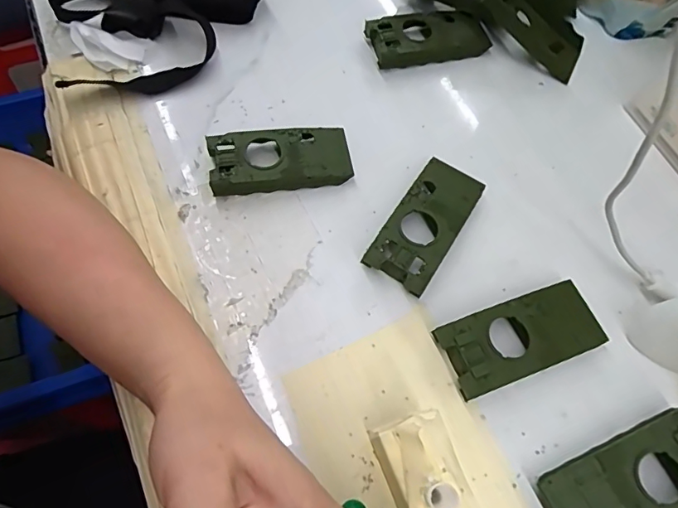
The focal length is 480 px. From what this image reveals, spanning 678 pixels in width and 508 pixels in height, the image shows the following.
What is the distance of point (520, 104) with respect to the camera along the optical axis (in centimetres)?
41.0

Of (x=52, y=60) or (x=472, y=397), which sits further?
(x=52, y=60)

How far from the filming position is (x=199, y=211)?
0.343 m

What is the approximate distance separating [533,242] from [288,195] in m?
0.184

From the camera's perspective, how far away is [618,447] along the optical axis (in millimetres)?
293

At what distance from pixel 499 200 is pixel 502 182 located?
18mm

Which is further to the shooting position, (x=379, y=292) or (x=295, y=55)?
(x=295, y=55)

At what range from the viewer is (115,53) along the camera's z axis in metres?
0.388

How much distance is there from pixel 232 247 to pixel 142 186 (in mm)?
82

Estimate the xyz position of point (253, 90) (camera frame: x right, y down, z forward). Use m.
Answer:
(-0.073, -0.138, 0.395)

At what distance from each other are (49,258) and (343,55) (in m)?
0.293

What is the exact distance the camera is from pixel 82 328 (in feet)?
0.793

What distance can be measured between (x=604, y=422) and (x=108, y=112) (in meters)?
0.413

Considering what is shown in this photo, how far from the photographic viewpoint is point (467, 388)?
29.6cm

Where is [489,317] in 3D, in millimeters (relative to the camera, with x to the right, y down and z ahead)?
(95, 40, 312)

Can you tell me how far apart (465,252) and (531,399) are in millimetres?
104

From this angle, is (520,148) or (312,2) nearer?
(520,148)

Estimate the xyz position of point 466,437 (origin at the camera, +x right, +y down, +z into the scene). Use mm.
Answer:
(77, 111, 299)

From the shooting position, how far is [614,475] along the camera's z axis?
0.926ft

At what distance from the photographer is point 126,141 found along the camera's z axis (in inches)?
14.14

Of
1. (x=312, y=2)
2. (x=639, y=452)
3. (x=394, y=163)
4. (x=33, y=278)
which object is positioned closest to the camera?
(x=33, y=278)

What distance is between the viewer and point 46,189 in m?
0.281

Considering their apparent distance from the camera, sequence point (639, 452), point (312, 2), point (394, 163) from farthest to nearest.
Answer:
point (312, 2) > point (394, 163) > point (639, 452)
